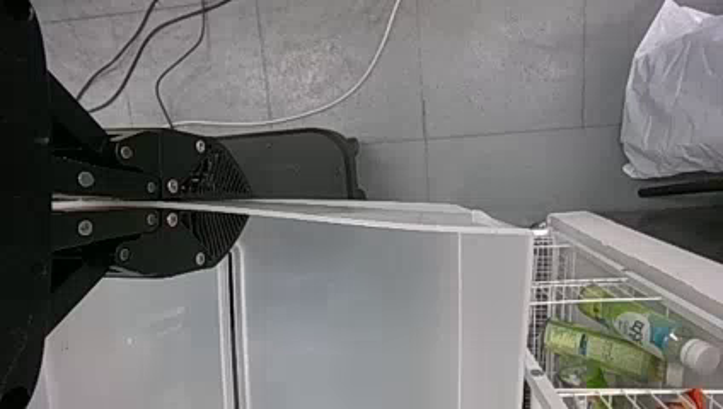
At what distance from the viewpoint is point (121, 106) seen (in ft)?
3.427

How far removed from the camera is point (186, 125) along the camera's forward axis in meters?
1.040

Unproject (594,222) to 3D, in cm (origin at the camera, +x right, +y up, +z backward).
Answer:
(55.6, -4.7, -87.7)

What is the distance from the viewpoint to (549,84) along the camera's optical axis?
0.944m

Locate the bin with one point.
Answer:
(358, 314)

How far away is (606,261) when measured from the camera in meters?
0.689

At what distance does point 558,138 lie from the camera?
38.06 inches

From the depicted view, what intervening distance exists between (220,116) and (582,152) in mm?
981

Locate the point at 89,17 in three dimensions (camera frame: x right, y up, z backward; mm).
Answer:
(-748, 510, -1008)

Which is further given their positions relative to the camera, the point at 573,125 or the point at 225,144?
the point at 573,125

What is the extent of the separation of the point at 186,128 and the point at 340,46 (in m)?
0.487

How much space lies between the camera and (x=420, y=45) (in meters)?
0.952

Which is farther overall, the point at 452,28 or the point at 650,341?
the point at 452,28

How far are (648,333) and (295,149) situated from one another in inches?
24.24

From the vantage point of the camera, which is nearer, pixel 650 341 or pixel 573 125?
pixel 650 341

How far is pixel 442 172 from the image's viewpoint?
39.61 inches

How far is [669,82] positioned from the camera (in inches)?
31.31

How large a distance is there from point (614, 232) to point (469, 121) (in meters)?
0.424
